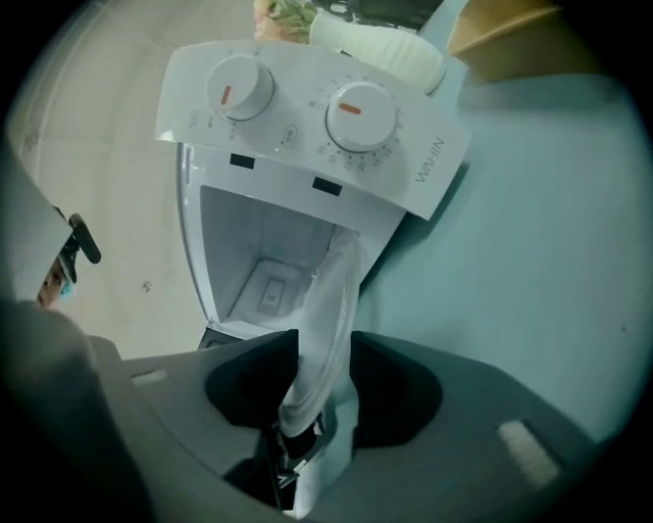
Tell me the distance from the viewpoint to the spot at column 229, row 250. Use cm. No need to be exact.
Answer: 24cm.
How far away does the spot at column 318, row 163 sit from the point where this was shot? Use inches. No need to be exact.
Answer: 4in.
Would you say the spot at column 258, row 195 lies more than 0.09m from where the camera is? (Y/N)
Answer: Y.
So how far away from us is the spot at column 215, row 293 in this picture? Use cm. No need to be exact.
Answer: 22cm.
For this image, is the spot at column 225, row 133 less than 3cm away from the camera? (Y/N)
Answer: N.
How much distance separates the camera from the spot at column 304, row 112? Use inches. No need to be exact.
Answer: 3in.
